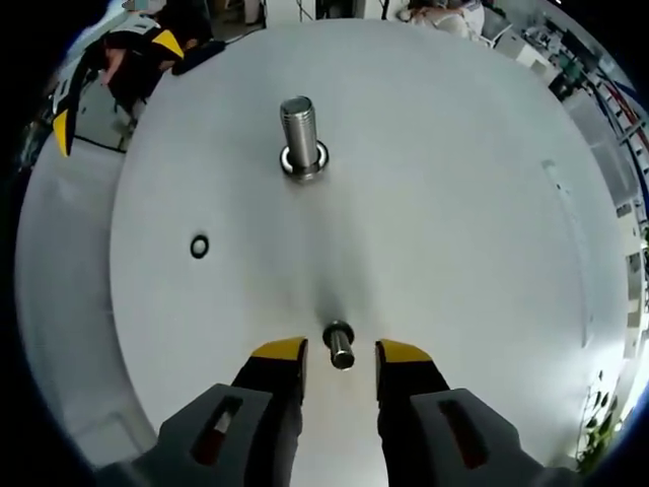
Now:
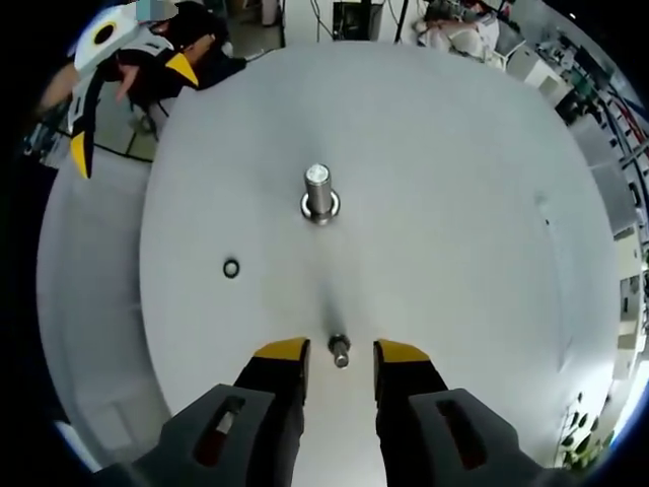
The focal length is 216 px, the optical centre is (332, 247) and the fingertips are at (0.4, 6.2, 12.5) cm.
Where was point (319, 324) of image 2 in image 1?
[312, 310]
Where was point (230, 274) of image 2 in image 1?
[198, 253]
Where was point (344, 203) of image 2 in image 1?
[333, 163]
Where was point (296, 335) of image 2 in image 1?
[291, 333]
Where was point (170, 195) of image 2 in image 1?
[144, 174]
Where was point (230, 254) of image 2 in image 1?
[199, 229]
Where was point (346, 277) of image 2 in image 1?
[341, 248]
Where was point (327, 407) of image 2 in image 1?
[326, 407]
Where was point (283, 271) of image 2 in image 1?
[261, 245]
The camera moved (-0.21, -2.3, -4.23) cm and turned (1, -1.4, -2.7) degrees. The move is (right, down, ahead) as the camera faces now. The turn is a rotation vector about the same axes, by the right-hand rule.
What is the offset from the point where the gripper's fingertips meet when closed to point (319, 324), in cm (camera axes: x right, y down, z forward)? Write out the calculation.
In image 1: (312, 310)
Lens distortion: too large to triangulate
Depth ≈ 18.2 cm
Right of the camera ≈ -1.1 cm
Down from the camera ≈ 6.7 cm
From the fingertips = (right, down, depth) - fingertips = (-1.1, 6.7, 18.2) - (0.4, 6.2, 12.5) = (-1.5, 0.5, 5.7) cm
Between the fingers? no
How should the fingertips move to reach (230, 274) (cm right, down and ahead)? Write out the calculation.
In image 1: (198, 253)
Lens distortion: too large to triangulate
Depth ≈ 19.2 cm
Right of the camera ≈ -10.0 cm
Down from the camera ≈ 2.6 cm
From the fingertips = (right, down, depth) - fingertips = (-10.0, 2.6, 19.2) - (0.4, 6.2, 12.5) = (-10.4, -3.6, 6.7) cm
Between the fingers? no
